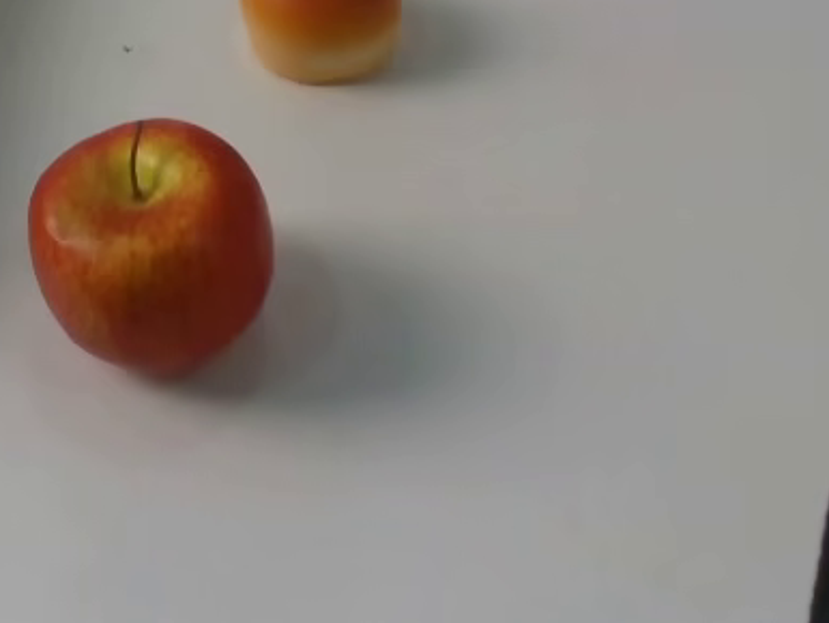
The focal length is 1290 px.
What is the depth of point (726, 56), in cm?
53.6
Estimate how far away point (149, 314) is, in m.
0.396
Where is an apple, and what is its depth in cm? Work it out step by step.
Pixel: (151, 237)
Edge pixels: (99, 135), (210, 358)
Span in the image = √((210 - 99)² + (358 - 135)²) = 249 px
Real span ≈ 8.1 cm
Depth = focal length · real span / span in the image = 1290 · 8.1 / 249 = 42.0 cm
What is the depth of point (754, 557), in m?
0.390
